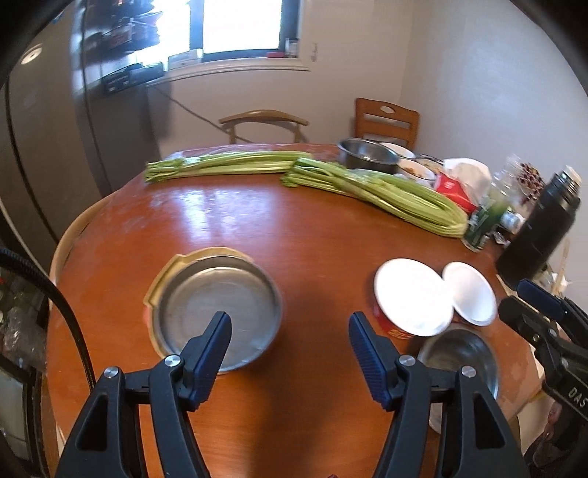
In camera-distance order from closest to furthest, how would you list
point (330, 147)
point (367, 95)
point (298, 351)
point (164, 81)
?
point (298, 351) < point (330, 147) < point (164, 81) < point (367, 95)

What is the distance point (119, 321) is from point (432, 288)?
0.42 meters

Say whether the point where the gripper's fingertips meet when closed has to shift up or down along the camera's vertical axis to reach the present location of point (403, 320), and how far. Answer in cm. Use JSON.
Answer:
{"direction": "down", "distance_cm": 3.4}

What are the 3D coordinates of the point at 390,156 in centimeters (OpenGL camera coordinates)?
(26.5, 27.0, -52.4)

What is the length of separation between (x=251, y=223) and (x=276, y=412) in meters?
0.29

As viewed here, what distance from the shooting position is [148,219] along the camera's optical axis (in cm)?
37.8

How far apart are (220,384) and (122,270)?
0.803 ft

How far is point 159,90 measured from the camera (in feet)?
2.74

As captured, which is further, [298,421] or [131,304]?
[131,304]

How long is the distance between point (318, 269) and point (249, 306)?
0.401ft

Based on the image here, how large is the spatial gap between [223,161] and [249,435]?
0.51m

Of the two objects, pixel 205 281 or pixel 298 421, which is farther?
pixel 205 281

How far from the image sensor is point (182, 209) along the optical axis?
40.2 cm

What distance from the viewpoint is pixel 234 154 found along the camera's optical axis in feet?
1.55

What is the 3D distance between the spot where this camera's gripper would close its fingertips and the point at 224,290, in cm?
14.9

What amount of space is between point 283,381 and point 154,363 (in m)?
0.15

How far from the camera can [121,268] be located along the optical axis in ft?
0.96

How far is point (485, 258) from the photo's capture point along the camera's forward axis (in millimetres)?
368

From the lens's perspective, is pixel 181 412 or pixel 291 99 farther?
pixel 291 99

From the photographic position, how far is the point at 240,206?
414 mm

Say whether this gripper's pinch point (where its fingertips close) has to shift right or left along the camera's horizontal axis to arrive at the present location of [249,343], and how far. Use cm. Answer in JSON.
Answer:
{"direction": "left", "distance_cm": 4.3}

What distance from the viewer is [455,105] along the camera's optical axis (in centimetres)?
69.3

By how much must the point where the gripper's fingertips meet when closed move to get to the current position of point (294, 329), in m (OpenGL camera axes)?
(0.004, -0.052, -0.130)

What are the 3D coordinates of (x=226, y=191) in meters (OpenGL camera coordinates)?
(-0.137, 0.138, -0.448)

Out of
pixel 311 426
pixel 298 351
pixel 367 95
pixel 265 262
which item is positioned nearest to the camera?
pixel 311 426

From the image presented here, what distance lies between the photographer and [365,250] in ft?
1.17

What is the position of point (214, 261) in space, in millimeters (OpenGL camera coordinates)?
(-95, -6, -264)
